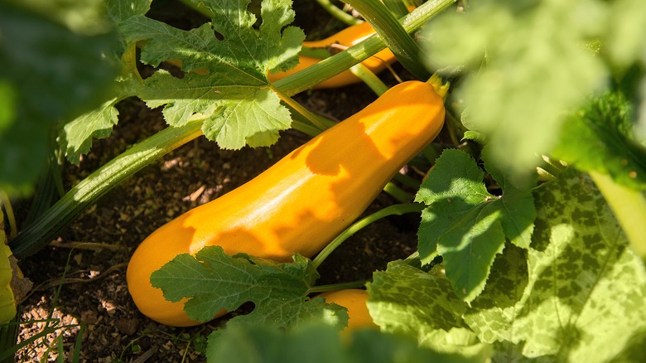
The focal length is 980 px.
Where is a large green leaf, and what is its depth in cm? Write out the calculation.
Pixel: (470, 220)
Edge pixels: (462, 152), (477, 295)
Size in pixels = √((477 - 462)² + (295 - 152)²) = 144 px
Actual size ≈ 8.3 cm
Distance = focal length × actual size / size in pixels = 980 × 8.3 / 144 = 56.5 cm
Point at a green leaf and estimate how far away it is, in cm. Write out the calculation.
Pixel: (245, 286)
Edge pixels: (152, 273), (344, 309)
Size in pixels = √((344 - 152)² + (309 - 273)²) = 195 px
Actual size ≈ 12.0 cm
Distance = focal length × actual size / size in pixels = 980 × 12.0 / 195 = 60.3 cm
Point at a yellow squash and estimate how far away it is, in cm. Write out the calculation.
Pixel: (296, 193)
Edge pixels: (132, 295), (442, 104)
Size in pixels = √((442 - 132)² + (295 - 104)²) = 364 px
Actual size ≈ 23.5 cm
Distance = focal length × actual size / size in pixels = 980 × 23.5 / 364 = 63.3 cm
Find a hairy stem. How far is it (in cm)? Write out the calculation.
Pixel: (364, 224)
Edge pixels: (312, 260), (422, 204)
Size in pixels = √((422 - 312)² + (260 - 204)²) = 123 px
Actual size ≈ 8.2 cm
Distance = focal length × actual size / size in pixels = 980 × 8.2 / 123 = 65.3 cm
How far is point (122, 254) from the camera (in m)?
0.691
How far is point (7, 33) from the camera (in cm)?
41.4
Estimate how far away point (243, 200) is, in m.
0.641
